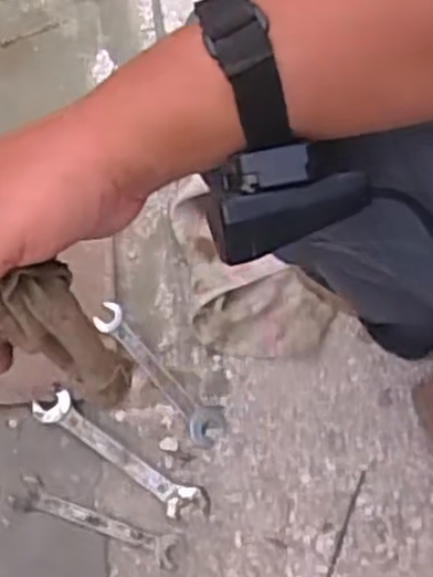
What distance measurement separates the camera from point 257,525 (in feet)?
2.568

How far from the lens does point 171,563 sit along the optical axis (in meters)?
0.770

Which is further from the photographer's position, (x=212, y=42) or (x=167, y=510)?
(x=167, y=510)

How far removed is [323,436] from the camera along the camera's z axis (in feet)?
2.663

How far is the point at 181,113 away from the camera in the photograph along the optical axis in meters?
0.351

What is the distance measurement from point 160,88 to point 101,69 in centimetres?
62.6

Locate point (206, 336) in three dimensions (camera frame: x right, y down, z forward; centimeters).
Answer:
(-1.0, 4.5, 83.5)

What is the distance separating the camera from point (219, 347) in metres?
0.834

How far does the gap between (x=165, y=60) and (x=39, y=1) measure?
0.686m

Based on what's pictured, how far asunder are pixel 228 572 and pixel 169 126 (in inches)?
20.54

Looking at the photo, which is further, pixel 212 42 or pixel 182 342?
pixel 182 342

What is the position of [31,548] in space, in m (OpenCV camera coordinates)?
(-0.159, 0.220, 0.763)

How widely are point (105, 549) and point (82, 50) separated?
1.767ft

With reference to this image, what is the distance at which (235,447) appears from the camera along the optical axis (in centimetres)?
80.3

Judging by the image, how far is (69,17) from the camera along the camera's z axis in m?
0.968

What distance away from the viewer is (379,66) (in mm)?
344

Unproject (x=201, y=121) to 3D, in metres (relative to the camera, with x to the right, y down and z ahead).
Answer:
(-0.006, -0.071, 0.355)

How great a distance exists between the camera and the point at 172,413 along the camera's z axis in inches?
31.81

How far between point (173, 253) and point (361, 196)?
479 millimetres

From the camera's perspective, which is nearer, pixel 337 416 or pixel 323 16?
pixel 323 16

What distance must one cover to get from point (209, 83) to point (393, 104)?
80 millimetres
